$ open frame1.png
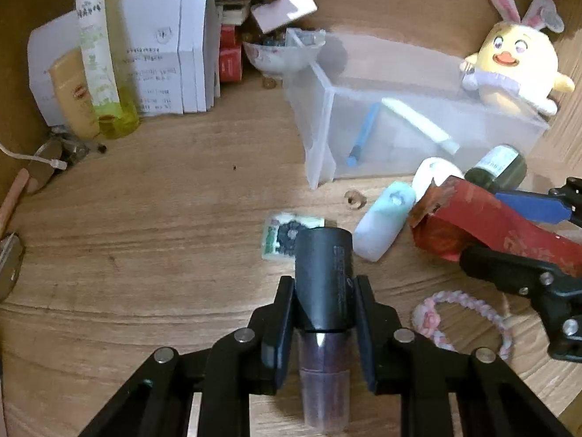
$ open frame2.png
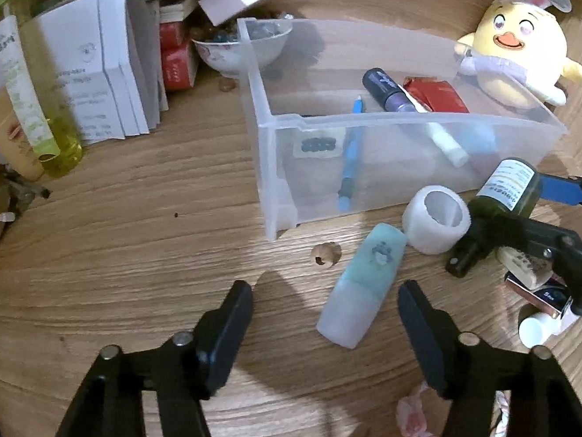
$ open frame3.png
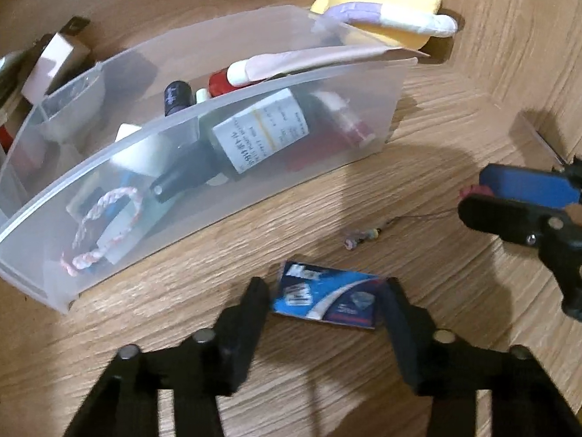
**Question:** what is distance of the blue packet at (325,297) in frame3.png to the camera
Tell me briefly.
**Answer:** The camera is separated from the blue packet at (325,297) in frame3.png by 0.120 m.

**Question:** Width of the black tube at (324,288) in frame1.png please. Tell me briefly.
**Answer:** The black tube at (324,288) in frame1.png measures 0.024 m across.

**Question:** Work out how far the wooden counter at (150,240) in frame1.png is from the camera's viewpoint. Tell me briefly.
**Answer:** The wooden counter at (150,240) in frame1.png lies at roughly 0.149 m from the camera.

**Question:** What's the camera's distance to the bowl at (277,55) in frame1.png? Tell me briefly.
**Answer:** In camera coordinates, the bowl at (277,55) in frame1.png has a depth of 0.265 m.

